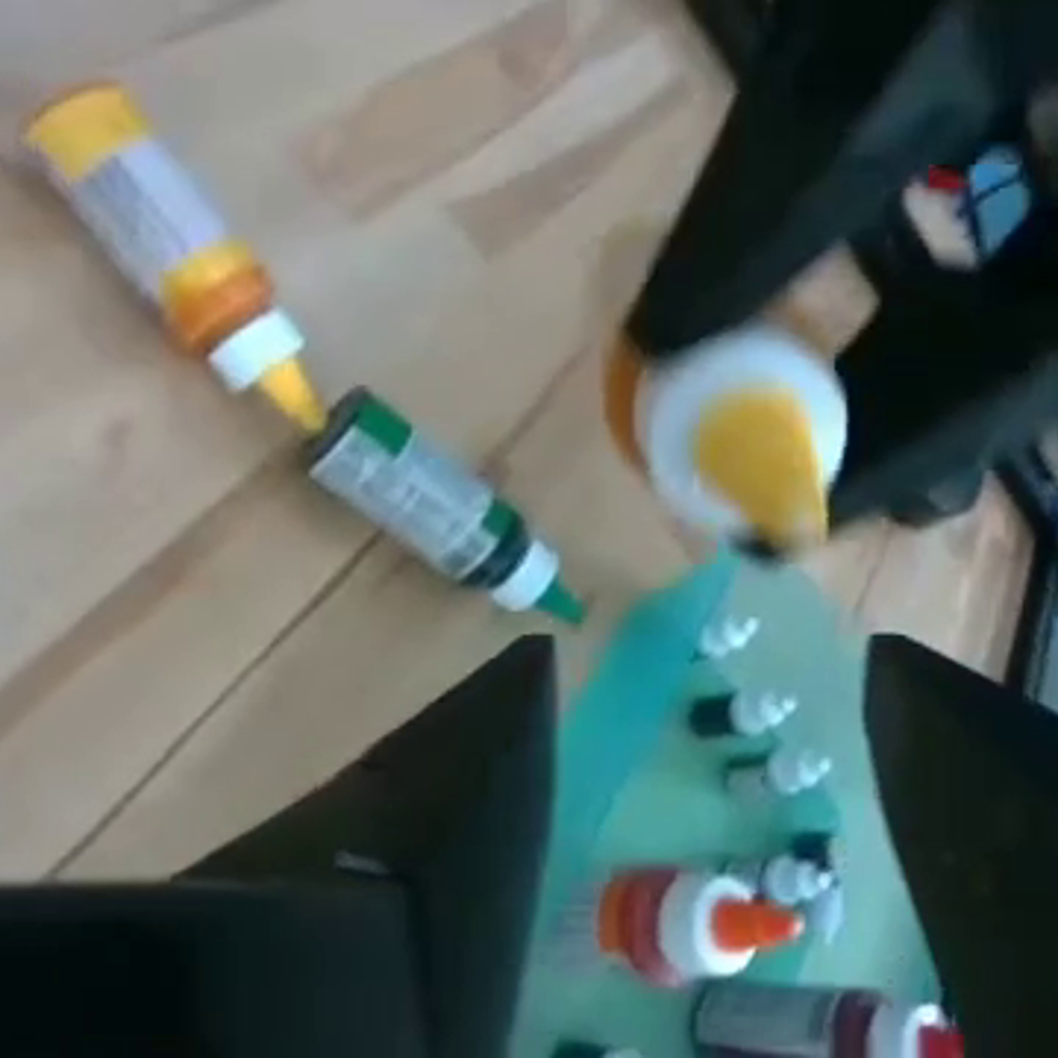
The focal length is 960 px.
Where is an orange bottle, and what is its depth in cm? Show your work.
Pixel: (139, 204)
Endpoints: (147, 295), (229, 232)
Size in the image = sqrt((229 - 147)^2 + (295 - 232)^2) = 103 px
Physical size ≈ 3.1 cm
Depth = focal length * physical size / size in the image = 960 * 3.1 / 103 = 28.9 cm
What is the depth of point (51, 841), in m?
0.252
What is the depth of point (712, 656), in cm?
41.0
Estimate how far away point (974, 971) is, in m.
0.086
